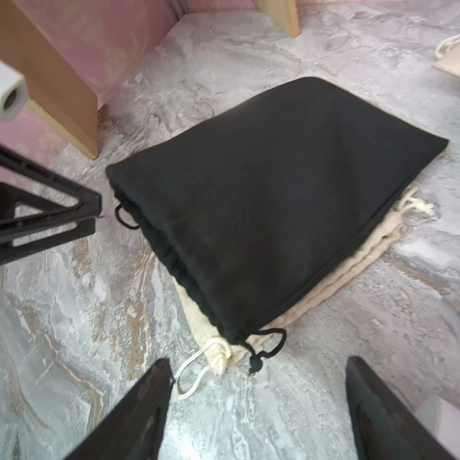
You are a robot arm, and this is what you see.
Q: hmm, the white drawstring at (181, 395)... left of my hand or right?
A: left
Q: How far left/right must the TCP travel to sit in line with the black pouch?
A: right 3 mm
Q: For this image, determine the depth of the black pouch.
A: 211 mm
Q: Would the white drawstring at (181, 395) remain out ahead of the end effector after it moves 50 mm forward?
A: yes
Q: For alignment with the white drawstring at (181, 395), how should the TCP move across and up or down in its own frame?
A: left 65 mm, down 135 mm
